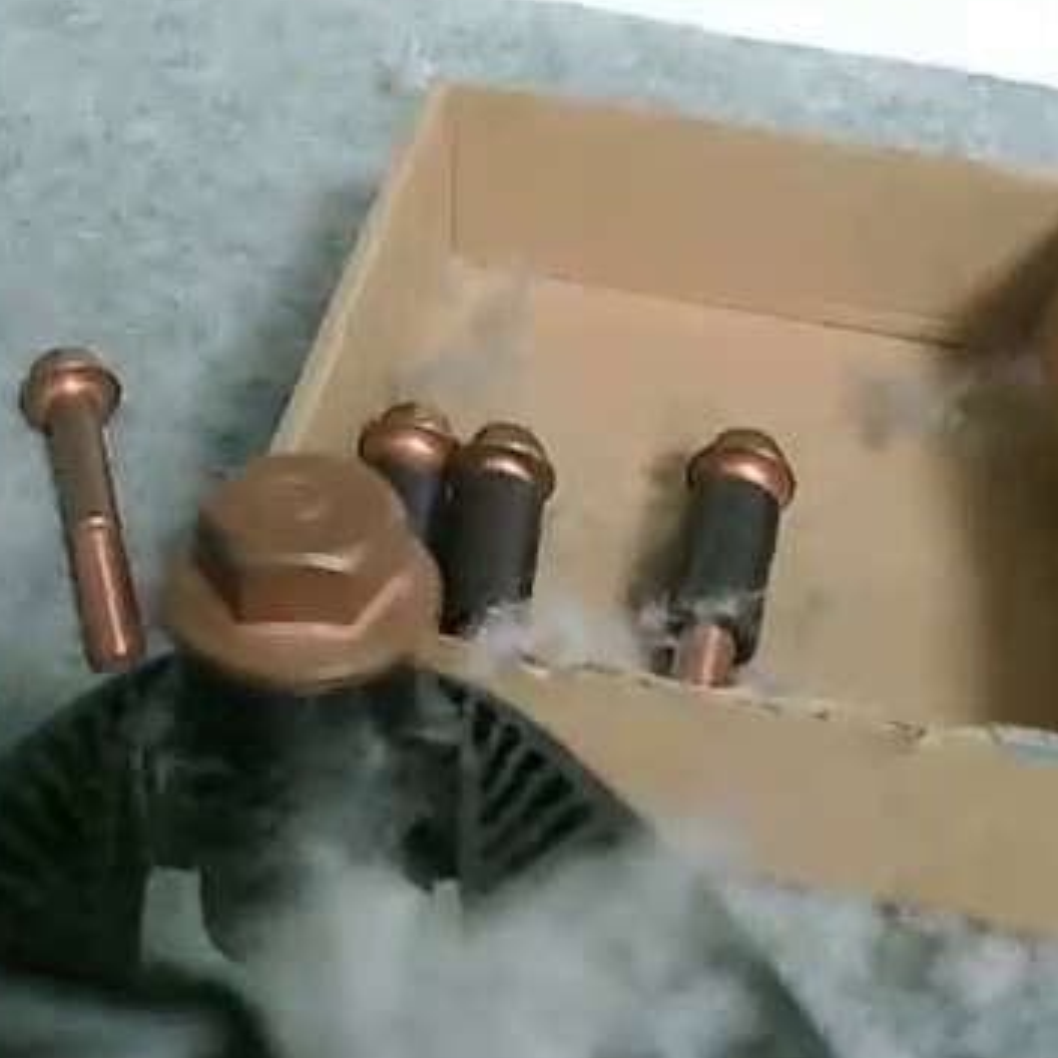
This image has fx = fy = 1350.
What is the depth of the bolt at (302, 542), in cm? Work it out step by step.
True size ≈ 2.0 cm
Endpoints: (302, 455), (302, 689)
Apparent size = 689 - 455 = 234 px
Distance from the camera = focal length * true size / apparent size = 1350 * 2.0 / 234 = 11.5 cm
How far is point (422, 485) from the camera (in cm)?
26.4
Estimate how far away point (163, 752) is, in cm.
11.2
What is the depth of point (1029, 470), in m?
0.302
